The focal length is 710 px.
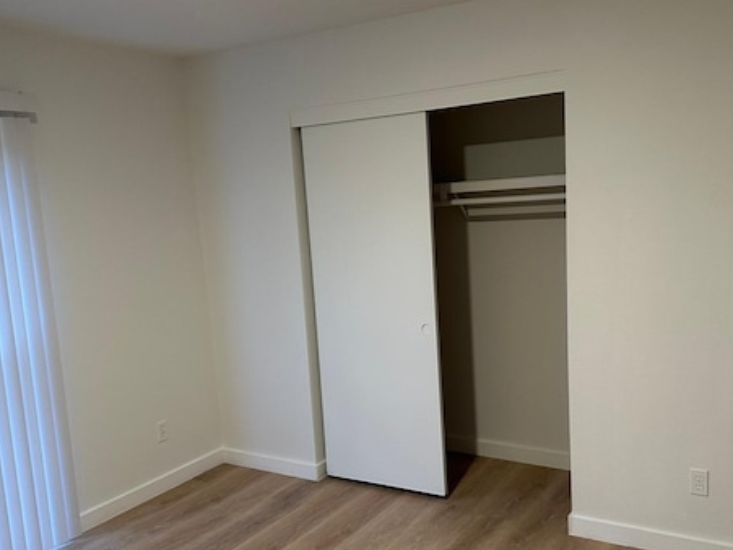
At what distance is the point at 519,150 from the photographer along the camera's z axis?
3.95 metres

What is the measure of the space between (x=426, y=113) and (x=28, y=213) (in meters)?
1.94

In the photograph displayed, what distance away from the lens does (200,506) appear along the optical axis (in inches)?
150

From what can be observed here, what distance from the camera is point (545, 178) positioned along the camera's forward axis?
143 inches

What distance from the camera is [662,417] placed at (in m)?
3.00

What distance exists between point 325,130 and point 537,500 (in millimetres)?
2217

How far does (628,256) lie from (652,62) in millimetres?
778

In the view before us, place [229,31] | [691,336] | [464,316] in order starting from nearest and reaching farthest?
[691,336] < [229,31] < [464,316]

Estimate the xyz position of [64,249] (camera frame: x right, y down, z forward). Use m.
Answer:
(-1.50, -0.12, 3.52)

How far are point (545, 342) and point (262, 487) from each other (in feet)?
5.95

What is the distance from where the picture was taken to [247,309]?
4.21 metres

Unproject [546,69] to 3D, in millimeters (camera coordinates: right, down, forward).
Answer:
(778, -886, 3108)

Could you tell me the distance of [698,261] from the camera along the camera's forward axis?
2.86 m

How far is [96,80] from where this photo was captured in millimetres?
3698

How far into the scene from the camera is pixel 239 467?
14.3ft

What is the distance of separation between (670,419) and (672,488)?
0.31 m

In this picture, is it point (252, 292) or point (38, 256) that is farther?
point (252, 292)

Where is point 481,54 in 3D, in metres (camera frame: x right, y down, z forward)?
(0.52, -0.99, 3.26)

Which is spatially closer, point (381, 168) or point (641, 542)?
point (641, 542)

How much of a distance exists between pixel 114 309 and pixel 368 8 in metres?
2.00

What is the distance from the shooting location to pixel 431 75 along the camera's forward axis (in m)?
3.40

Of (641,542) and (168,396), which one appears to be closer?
(641,542)

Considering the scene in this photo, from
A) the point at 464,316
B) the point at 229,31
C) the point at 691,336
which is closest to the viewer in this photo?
the point at 691,336
